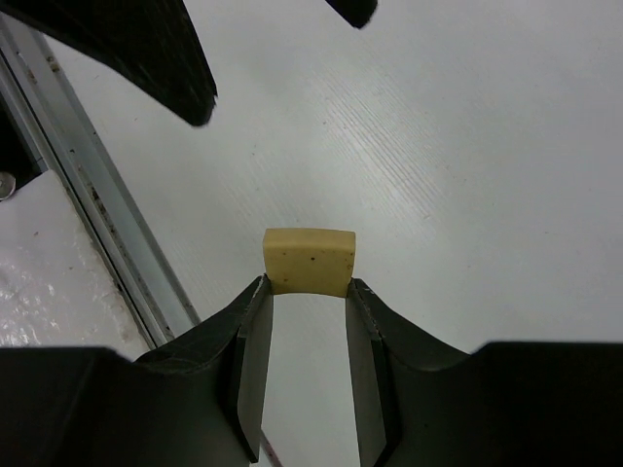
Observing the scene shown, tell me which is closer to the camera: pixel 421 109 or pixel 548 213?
pixel 548 213

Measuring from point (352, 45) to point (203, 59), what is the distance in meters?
0.32

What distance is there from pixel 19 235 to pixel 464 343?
1.396ft

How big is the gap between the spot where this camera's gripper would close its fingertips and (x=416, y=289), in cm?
19.5

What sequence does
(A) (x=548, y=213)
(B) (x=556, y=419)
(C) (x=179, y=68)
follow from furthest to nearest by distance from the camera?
1. (A) (x=548, y=213)
2. (C) (x=179, y=68)
3. (B) (x=556, y=419)

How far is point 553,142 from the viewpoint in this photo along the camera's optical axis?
1.083ft

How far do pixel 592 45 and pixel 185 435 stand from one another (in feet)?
1.46

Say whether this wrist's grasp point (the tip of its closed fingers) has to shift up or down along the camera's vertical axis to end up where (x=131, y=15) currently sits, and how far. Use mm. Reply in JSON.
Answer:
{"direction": "up", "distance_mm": 70}

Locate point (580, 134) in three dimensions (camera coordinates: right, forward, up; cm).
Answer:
(23.6, 32.8, 8.4)

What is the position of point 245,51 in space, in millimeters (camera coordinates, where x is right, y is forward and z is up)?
(-63, 386, 183)

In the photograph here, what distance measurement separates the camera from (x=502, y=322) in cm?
30.7

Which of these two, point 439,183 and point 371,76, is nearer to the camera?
point 439,183

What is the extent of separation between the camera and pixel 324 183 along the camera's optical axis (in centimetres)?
34.8

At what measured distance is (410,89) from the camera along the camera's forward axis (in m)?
0.36

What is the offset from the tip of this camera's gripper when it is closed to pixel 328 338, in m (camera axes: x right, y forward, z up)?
(0.017, 0.172, -0.068)

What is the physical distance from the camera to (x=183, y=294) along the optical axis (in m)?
0.35

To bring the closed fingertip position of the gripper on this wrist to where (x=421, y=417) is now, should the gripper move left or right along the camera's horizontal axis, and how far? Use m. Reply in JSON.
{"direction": "right", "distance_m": 0.016}

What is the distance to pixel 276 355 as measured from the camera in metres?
0.32

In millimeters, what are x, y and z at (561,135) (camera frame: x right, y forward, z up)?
(220, 330, 84)

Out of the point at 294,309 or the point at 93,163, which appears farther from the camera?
the point at 93,163

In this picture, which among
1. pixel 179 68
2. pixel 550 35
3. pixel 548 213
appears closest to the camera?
pixel 179 68

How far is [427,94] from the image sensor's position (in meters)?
0.35

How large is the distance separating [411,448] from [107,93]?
441 millimetres

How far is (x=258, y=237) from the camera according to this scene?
1.134 ft

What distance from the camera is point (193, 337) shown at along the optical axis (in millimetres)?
87

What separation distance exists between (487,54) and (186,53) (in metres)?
0.35

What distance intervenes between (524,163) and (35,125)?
1.594 feet
